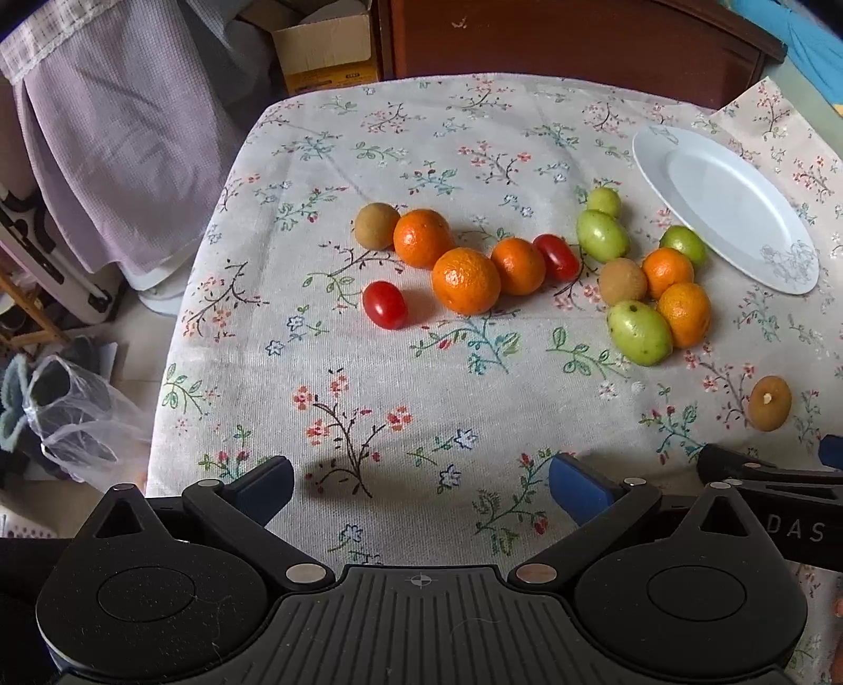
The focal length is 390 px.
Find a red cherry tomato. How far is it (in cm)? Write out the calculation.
Location: (384, 305)
Edges: (376, 281), (392, 329)
Size in the image = sqrt((392 - 376)^2 + (329 - 281)^2) = 51 px
Actual size ≈ 2.5 cm
Distance from the camera = focal length * actual size / size in the image = 390 * 2.5 / 51 = 19.1 cm
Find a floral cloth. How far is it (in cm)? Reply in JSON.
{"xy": [420, 436], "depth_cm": 16.6}
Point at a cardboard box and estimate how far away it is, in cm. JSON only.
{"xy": [329, 51], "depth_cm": 37.0}
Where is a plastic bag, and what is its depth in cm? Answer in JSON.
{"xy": [89, 429], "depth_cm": 31.7}
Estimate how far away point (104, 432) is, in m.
0.344
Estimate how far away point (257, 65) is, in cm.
36.4
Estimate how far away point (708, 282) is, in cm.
20.3
